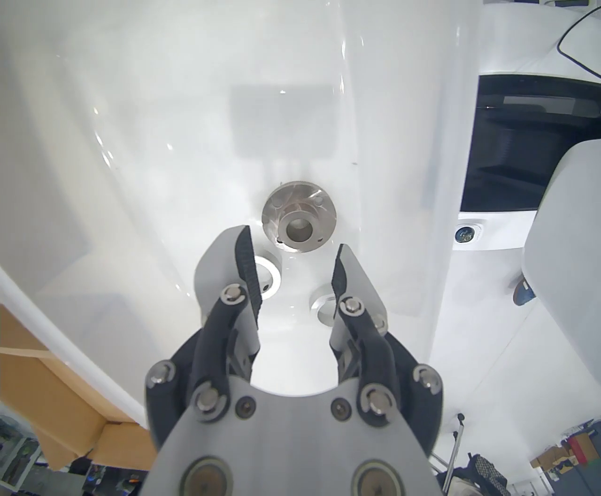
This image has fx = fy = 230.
### I'm about to grab the metal flanged bushing located at x=299, y=212. How wide is it? No need to be exact.
2 inches.

### the depth at the metal flanged bushing located at x=299, y=212? No need to be exact.
6 inches.

